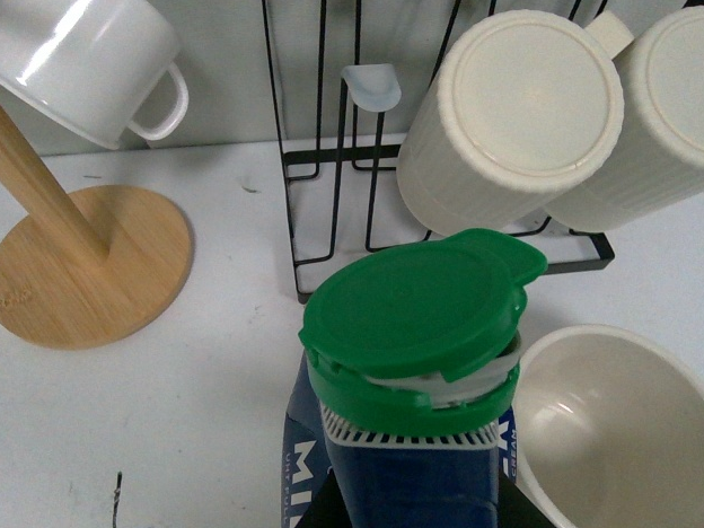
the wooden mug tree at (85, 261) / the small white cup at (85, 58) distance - 0.135 meters.
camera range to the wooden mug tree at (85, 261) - 0.284 meters.
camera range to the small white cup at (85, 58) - 0.196 meters.
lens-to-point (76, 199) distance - 0.317 meters.
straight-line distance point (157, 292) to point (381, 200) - 0.170 meters.
